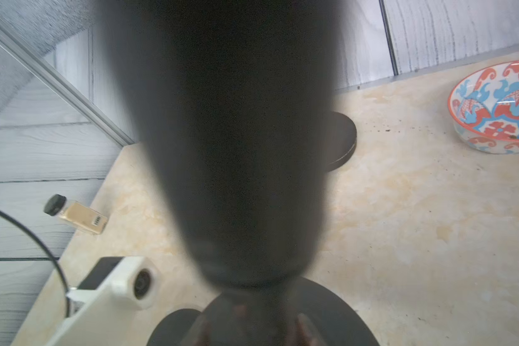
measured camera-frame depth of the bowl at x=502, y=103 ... 0.257m
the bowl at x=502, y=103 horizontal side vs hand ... Right
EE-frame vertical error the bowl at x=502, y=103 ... 0.072m up
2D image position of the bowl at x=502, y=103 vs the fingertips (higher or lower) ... Higher
